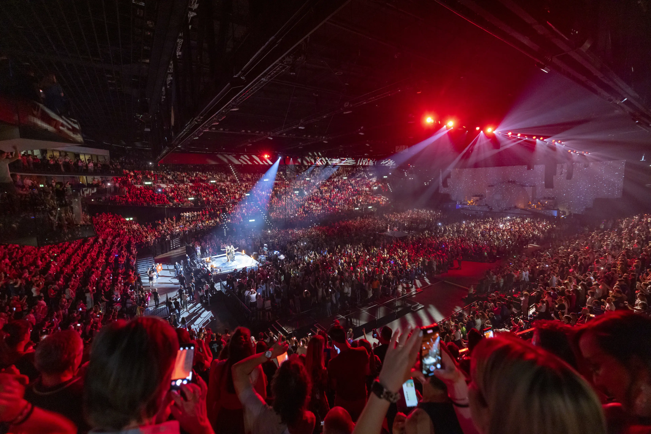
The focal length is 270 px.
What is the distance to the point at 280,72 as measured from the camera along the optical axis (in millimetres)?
3098

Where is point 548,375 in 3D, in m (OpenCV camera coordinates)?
(0.65, 0.46, 0.80)

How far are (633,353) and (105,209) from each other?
2390 centimetres

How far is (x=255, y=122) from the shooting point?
26.8 feet

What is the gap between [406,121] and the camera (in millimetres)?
7977

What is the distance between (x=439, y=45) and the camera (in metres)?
4.32

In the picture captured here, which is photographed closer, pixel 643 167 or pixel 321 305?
pixel 321 305

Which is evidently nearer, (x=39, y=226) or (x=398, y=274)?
(x=39, y=226)

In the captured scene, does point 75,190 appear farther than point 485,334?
Yes

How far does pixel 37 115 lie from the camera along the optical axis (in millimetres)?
6508

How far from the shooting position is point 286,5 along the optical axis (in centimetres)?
221

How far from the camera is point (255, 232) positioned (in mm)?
20938

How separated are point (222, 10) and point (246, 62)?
0.67 meters

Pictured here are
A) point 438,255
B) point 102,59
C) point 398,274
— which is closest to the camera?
point 102,59

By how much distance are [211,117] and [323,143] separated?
24.4ft

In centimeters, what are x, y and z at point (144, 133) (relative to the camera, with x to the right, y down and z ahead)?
(-807, -373, 1214)

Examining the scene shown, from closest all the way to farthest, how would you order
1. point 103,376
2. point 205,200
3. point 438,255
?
point 103,376, point 438,255, point 205,200

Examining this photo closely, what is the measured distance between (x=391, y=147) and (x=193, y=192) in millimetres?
16920

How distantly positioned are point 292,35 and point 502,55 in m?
3.98

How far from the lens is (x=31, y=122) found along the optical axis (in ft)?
21.5

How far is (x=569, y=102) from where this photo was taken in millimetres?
6613

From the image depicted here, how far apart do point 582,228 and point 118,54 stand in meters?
24.0

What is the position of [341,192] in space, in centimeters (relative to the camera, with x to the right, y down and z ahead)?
(189, -282, 3142)
